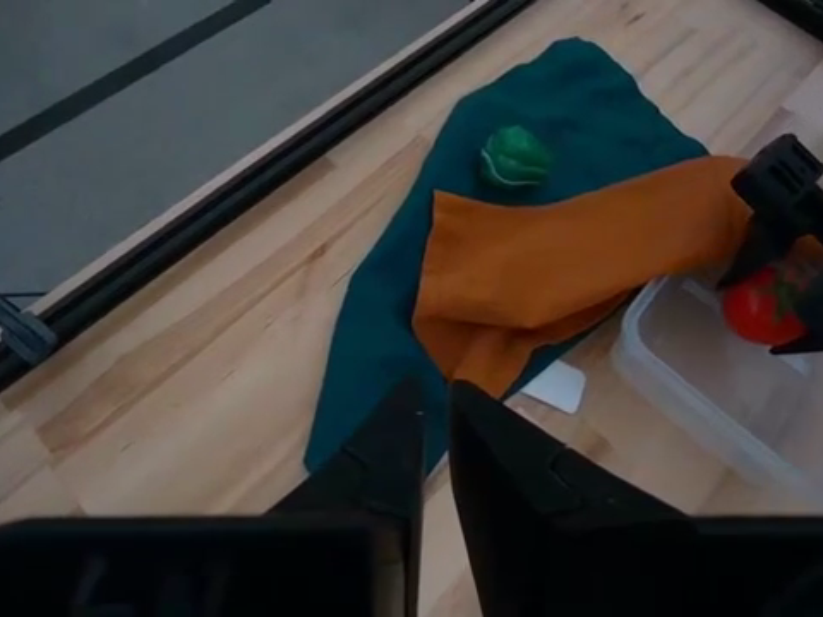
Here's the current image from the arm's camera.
[request] would moving the gripper left put more distance between it and the red tomato at (760, 316)?
[reply] yes
[request] quick one: does the red tomato at (760, 316) move right or left to get to the bright green toy fruit at (515, 156)?
[reply] left
[request] I need the gripper to get away from the bright green toy fruit at (515, 156). In the image, should it go down or up?
[reply] down
